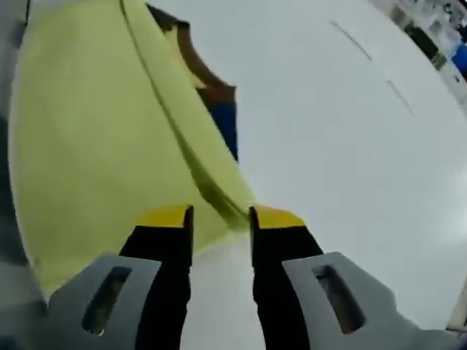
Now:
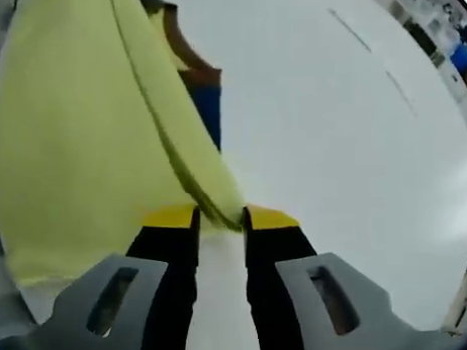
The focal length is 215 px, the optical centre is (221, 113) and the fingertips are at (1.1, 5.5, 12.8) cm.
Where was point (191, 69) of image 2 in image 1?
[207, 86]
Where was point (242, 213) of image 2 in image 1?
[249, 212]
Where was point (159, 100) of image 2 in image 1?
[177, 113]
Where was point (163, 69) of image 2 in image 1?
[179, 84]
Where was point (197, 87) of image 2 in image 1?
[214, 104]
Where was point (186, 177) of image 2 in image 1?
[206, 186]
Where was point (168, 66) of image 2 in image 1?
[184, 81]
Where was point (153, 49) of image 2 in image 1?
[168, 64]
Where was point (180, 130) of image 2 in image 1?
[199, 142]
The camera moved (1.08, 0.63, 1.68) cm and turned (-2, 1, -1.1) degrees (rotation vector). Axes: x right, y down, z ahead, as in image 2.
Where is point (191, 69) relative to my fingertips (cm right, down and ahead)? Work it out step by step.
Same point in image 1: (207, 86)
Lens distortion: small
Corrected for the turn = (207, 86) rotated by (2, -1, 1.1) degrees = (204, 78)
Disparity in x = 204 − 191 = 13 px
Pixels from centre = 204 − 221 = -17 px
Depth = (focal length × move right − pixels from centre × move ahead) / disparity = (215 × 1.08 − (-17) × 1.68) / 13 = (232.2 − (-28.56)) / 13 = 260.76 / 13 = 20.1 cm
Right of the camera = (x − centre x) × depth / focal length = (191 − 221) × 20.1 / 215 = -2.8 cm
Down from the camera = (y − centre y) × depth / focal length = (69 − 113) × 20.1 / 215 = -4.1 cm
Offset = (right, down, depth) − fingertips = (-2.8, -4.1, 20.1) − (1.1, 5.5, 12.8) = (-3.9, -9.6, 7.3) cm
Between the fingers? no
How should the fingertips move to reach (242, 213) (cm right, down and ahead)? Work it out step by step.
Same point in image 1: (249, 212)
Lens distortion: too large to triangulate
Depth ≈ 12.2 cm
Right of the camera ≈ 1.3 cm
Down from the camera ≈ 6.1 cm
Offset = (right, down, depth) − fingertips = (1.3, 6.1, 12.2) − (1.1, 5.5, 12.8) = (0.2, 0.6, -0.6) cm
Between the fingers? yes
